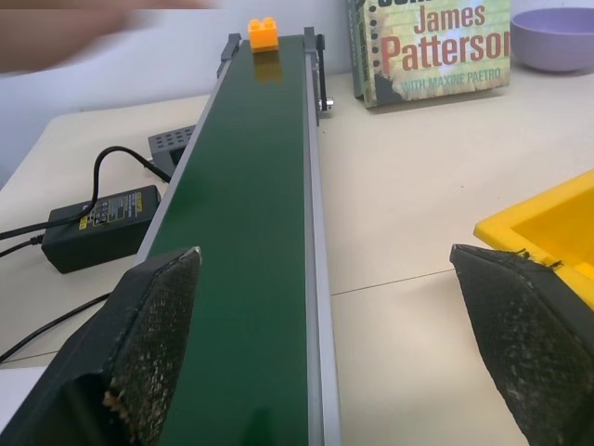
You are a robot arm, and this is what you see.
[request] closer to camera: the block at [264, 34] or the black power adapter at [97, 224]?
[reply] The black power adapter.
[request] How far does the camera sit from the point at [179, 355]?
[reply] 8.3 cm.
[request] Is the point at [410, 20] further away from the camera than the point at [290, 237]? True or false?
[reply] True.
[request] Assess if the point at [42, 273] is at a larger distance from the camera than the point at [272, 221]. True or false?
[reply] True.
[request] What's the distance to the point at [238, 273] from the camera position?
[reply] 17.7 cm.
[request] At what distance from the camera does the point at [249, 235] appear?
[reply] 19.7 cm.
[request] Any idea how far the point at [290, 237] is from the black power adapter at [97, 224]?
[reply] 18.6 cm.
